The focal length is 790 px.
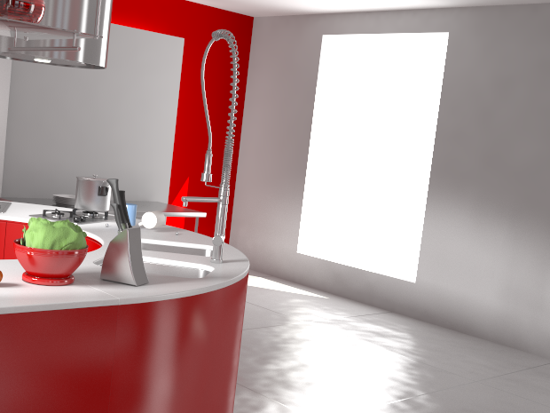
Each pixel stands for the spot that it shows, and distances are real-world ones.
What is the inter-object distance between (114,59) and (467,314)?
365 centimetres

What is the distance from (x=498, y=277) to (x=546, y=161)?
966mm

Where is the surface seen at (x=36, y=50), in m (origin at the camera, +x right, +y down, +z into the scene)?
(-0.72, -0.47, 2.34)

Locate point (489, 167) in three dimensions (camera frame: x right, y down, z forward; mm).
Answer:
(1679, -306, 6251)

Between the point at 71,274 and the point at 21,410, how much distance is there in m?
0.48

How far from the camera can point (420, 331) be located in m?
6.26

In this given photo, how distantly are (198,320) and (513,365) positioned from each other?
11.8 feet

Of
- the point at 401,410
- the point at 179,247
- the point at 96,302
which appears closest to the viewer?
the point at 96,302

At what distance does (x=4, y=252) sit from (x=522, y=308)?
395 cm

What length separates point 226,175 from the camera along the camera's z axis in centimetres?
309

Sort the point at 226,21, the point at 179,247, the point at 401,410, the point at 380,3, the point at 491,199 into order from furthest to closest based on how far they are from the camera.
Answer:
the point at 226,21 > the point at 380,3 > the point at 491,199 > the point at 401,410 > the point at 179,247

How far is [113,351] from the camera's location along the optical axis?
2316mm

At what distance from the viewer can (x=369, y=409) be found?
14.0 feet

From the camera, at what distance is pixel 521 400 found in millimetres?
4774

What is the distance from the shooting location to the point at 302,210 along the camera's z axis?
25.2 feet

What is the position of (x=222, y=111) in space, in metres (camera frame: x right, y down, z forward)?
(-0.54, -0.98, 8.09)

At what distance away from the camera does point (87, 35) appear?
220 centimetres

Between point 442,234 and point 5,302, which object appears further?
point 442,234

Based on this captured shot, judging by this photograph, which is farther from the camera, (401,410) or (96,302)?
(401,410)

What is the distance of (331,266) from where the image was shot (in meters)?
7.39

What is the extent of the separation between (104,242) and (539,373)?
346 centimetres

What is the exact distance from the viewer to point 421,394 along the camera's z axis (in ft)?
15.2
